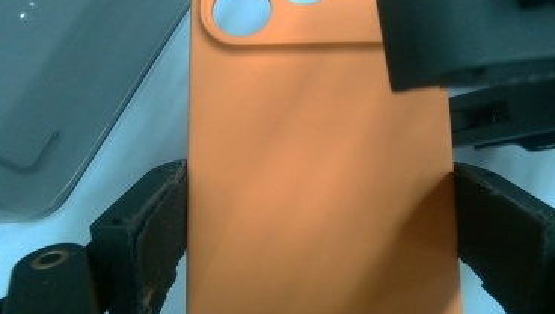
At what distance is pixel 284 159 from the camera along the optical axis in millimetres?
82

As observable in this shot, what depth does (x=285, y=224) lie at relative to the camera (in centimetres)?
8.0

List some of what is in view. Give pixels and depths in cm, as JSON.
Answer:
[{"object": "orange soft-rubber phone case", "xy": [317, 165], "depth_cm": 8.1}]

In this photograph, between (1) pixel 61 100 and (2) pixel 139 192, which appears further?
(1) pixel 61 100

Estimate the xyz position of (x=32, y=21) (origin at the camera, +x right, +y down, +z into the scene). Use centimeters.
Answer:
(-11.5, -6.4, 15.8)

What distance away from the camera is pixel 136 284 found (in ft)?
0.200

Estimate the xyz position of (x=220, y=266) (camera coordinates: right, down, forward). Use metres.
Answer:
(-0.014, 0.026, 0.079)

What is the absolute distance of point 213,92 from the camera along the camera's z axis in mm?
84

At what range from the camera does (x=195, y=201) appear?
81mm

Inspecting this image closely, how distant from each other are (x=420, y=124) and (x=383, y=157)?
1.3 centimetres

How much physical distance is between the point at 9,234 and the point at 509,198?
181mm

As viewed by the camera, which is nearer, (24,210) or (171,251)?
(171,251)

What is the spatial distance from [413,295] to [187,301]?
0.054m

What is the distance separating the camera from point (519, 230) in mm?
62

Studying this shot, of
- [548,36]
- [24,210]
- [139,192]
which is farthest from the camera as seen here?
[24,210]

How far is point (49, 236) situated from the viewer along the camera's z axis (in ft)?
0.472

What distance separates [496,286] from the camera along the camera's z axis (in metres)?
0.068

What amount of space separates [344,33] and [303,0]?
103mm
